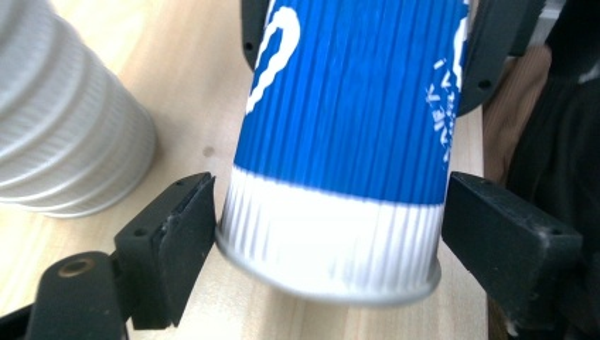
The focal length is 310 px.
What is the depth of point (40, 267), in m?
0.153
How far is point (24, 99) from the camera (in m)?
0.101
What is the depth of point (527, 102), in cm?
24.3
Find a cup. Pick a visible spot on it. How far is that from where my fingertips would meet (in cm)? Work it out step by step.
Where the fingertips would meet: at (326, 190), depth ≈ 11.4 cm
Cup: at (327, 228), depth ≈ 7.3 cm
Ahead = object depth - fingertip depth = 7.3 - 11.4 = -4.1 cm
Right of the fingertips ≈ -0.3 cm
Down from the fingertips ≈ 0.6 cm
Straight-line distance = √(ahead² + right² + down²) = √((-4.1)² + (-0.3)² + 0.6²) = 4.2 cm
